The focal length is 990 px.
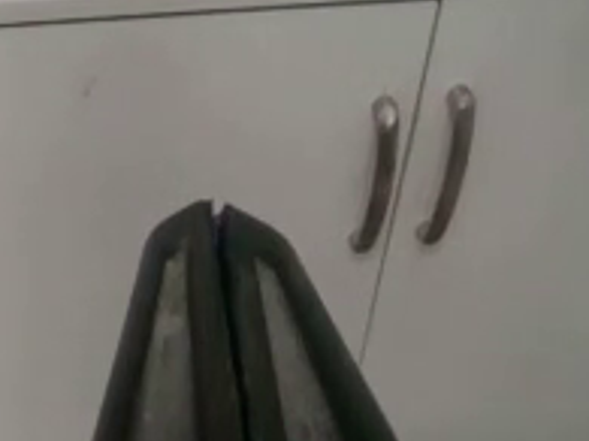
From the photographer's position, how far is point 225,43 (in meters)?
0.40

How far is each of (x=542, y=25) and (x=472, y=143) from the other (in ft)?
0.20

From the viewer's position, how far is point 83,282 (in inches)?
17.84

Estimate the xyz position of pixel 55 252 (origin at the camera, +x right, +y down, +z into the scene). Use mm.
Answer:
(-108, 14, 437)

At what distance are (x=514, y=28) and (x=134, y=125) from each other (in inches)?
6.64

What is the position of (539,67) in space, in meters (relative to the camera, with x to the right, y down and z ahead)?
(0.105, -0.066, 0.468)

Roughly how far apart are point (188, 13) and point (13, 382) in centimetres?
20.6

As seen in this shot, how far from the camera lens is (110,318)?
0.47 metres

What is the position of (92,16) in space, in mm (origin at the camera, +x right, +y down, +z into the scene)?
(-78, -77, 376)

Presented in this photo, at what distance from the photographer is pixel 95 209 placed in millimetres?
431

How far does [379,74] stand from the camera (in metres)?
0.44

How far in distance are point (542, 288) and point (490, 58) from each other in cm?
16.0

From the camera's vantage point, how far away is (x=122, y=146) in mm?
416

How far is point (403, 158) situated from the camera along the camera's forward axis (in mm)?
474

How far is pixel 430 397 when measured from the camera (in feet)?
1.96

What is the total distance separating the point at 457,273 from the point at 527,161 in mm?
70

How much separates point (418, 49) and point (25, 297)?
0.671 ft

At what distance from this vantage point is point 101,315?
1.542ft
